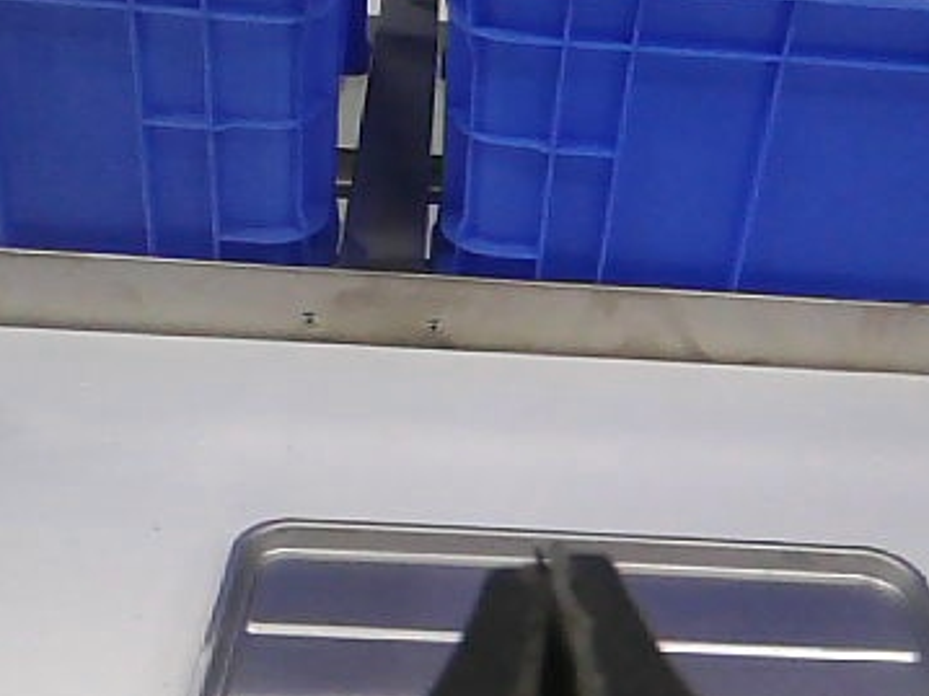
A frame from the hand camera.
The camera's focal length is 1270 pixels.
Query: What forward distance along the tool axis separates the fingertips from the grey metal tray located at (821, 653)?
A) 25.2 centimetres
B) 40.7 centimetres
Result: A
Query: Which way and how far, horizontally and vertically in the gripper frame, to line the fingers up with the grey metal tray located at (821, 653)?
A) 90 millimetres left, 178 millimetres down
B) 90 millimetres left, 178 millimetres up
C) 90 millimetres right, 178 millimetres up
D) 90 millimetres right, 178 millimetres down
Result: D
